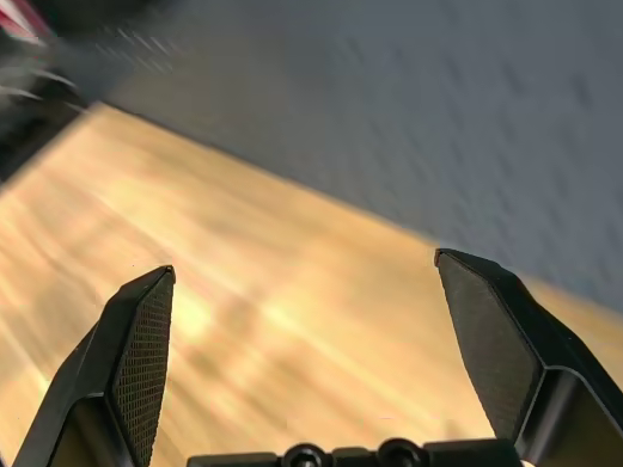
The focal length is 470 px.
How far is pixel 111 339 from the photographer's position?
0.284 ft

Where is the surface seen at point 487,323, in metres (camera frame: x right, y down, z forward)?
(0.038, 0.020, 0.104)

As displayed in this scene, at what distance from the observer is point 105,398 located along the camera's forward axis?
75 mm

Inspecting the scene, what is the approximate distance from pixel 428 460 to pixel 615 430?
0.097 feet

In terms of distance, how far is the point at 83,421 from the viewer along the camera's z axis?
75 mm

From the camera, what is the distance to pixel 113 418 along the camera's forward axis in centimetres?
7.8

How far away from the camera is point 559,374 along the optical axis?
0.08m

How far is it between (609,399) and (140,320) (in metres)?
0.09

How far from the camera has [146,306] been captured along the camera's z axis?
3.95 inches

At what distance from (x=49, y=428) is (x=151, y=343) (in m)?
0.03

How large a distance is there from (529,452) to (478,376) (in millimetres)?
20

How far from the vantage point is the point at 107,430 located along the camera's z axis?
79 millimetres

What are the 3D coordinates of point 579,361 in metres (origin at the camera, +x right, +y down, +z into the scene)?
(0.045, 0.022, 0.082)

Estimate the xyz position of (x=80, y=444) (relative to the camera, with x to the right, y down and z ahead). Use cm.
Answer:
(-3.8, 3.5, 7.4)

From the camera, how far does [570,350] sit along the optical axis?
0.08m

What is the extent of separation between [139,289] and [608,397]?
0.09 meters

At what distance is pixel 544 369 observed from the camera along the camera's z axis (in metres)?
0.08
